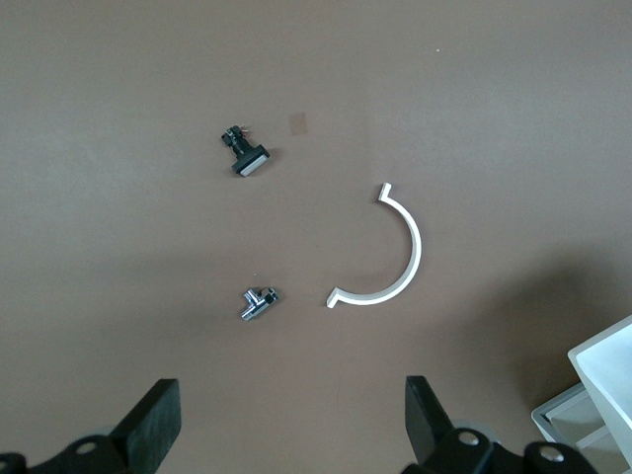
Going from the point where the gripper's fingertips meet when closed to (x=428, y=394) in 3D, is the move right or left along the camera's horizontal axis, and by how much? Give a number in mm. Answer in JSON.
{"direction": "right", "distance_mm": 48}

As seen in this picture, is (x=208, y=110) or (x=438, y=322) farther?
(x=438, y=322)

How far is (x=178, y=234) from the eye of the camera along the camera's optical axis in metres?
0.552

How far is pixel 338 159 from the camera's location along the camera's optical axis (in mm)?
536

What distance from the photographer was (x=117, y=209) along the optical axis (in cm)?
54.6

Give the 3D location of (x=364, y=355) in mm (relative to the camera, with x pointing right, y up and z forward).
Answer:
(69, -172, 579)

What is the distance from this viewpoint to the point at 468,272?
22.05 inches

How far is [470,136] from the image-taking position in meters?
0.532

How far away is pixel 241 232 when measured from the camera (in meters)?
0.551

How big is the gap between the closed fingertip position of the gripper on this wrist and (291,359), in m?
0.433

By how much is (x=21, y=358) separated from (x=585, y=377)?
738 mm

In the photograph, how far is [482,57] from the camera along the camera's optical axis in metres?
0.516

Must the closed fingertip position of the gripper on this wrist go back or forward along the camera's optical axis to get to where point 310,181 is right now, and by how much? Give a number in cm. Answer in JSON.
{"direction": "forward", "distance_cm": 37.6}

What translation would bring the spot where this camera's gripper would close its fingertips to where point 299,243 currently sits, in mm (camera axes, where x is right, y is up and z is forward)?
(-18, 59, 389)

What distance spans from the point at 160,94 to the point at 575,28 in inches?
22.41

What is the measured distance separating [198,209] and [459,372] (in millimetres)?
460

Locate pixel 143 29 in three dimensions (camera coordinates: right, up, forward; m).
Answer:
(-0.236, 0.286, 0.510)

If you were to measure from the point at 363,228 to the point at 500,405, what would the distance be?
353 mm

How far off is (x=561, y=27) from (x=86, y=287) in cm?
76.2

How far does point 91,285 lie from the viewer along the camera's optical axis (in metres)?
0.563

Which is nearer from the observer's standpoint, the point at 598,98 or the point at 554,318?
the point at 598,98

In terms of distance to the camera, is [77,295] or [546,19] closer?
[546,19]

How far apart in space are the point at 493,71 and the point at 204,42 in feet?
1.292

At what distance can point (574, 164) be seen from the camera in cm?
53.7

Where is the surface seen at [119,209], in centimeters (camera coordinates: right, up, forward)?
(-28.6, 4.5, 54.6)
